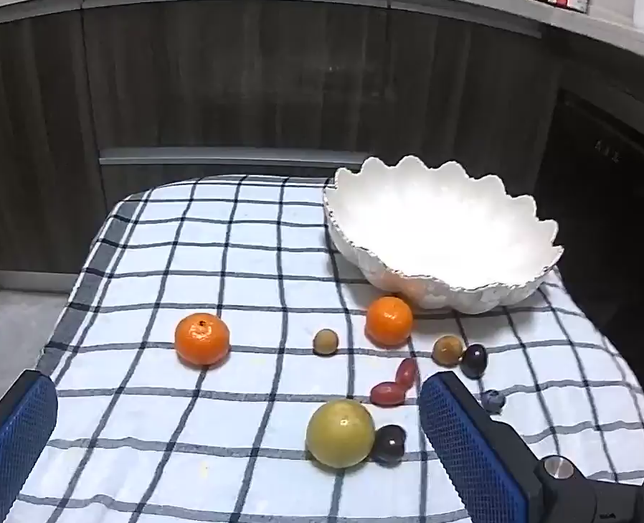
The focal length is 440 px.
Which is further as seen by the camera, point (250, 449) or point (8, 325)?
point (8, 325)

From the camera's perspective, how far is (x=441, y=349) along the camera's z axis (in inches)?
15.00

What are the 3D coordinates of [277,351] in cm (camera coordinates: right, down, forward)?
(-3.8, 7.9, 38.2)

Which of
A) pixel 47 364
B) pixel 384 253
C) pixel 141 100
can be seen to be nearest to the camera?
pixel 47 364

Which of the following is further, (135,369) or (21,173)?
(21,173)

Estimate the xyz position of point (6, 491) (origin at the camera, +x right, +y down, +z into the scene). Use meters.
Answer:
(-0.061, 0.048, 0.063)

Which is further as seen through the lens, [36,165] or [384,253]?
[36,165]

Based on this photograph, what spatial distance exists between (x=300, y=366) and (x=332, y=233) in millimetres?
146

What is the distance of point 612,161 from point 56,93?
1.098 m

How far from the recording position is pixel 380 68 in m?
0.805

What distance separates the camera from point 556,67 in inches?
31.52

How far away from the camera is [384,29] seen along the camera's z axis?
2.490 ft

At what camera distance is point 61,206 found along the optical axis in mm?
891

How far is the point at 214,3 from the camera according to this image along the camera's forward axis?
2.273ft

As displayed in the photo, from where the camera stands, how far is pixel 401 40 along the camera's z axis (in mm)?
775

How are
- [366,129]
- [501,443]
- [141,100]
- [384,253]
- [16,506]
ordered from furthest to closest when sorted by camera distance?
[366,129] → [141,100] → [384,253] → [16,506] → [501,443]

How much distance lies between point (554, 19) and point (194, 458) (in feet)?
3.219

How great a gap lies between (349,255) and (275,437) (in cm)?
20.3

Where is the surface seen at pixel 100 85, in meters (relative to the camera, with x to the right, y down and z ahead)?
(-0.429, -0.356, 0.748)

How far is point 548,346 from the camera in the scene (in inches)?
16.09

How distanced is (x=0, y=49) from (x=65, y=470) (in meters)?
0.861

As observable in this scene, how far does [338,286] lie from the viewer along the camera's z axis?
0.466 metres

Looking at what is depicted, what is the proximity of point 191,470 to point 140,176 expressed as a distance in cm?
75.4
